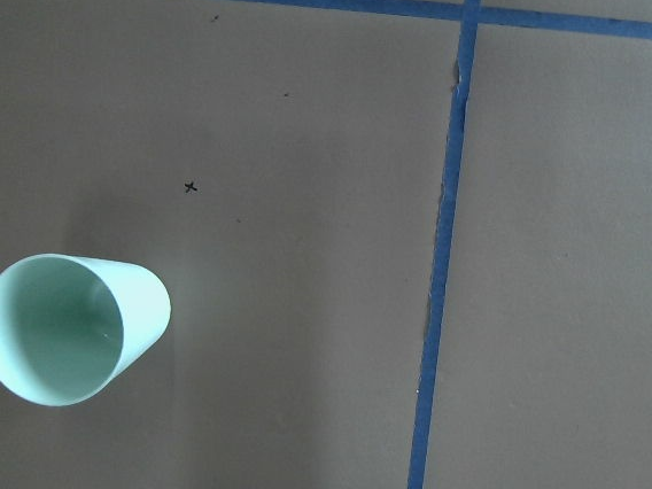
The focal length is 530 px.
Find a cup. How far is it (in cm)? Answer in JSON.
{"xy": [80, 317], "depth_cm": 33.3}
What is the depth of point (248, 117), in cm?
33.5
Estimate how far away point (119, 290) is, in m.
0.27
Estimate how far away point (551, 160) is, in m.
0.33
